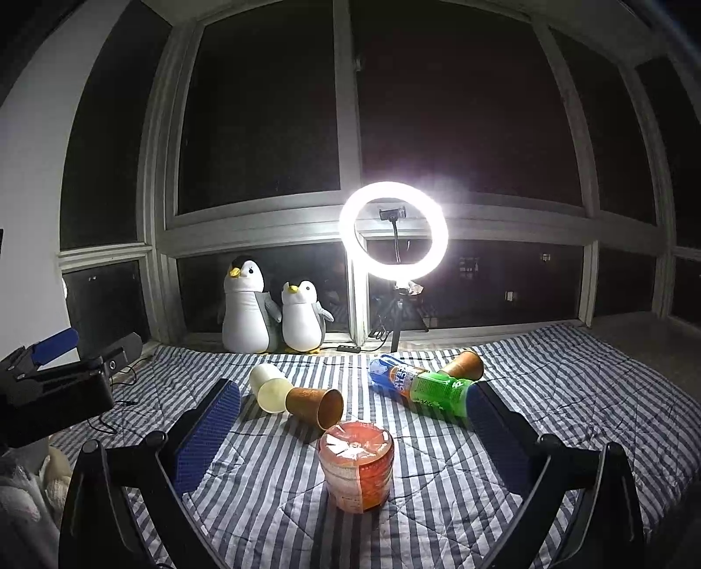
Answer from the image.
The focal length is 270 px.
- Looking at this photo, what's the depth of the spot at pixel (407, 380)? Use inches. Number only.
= 19.2
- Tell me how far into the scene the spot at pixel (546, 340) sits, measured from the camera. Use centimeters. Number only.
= 62.2
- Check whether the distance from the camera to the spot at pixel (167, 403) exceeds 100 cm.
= No.
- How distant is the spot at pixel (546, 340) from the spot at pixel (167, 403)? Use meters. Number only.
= 0.990
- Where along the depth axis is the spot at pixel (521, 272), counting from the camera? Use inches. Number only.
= 31.9
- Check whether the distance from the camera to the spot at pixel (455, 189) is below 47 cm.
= No.
